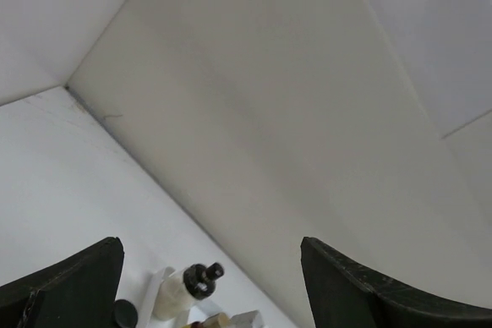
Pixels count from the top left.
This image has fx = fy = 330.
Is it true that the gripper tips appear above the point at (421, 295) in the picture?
Yes.
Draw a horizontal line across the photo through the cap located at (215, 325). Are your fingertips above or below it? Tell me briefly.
In the photo, the fingertips are above the cap located at (215, 325).
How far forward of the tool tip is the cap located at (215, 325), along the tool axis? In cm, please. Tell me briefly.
7.8 centimetres or so.
